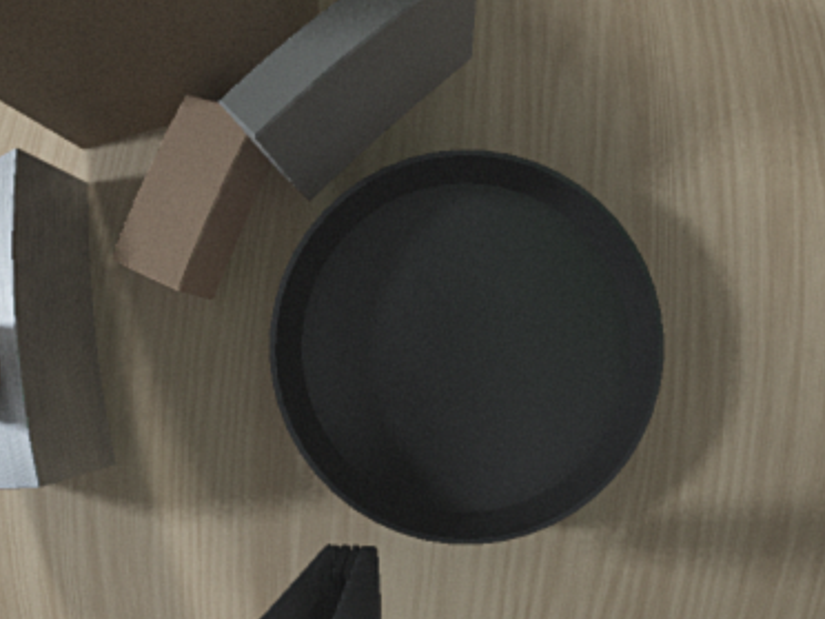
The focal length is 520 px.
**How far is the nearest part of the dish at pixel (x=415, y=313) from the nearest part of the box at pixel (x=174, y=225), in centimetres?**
About 2.9 cm.

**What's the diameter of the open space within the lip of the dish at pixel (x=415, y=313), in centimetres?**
About 11.9 cm.

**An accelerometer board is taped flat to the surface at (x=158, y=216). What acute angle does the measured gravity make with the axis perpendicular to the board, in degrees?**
About 0°.

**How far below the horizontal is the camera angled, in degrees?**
About 84°.

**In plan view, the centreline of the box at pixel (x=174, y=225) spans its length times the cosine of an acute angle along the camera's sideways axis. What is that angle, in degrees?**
About 68°.

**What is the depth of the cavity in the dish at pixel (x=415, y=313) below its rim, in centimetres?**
About 1.5 cm.

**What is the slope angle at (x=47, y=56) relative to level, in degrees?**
About 90°.

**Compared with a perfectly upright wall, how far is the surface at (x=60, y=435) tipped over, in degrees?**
About 0°.

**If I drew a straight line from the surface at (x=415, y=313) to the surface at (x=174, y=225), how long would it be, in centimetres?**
About 8.5 cm.

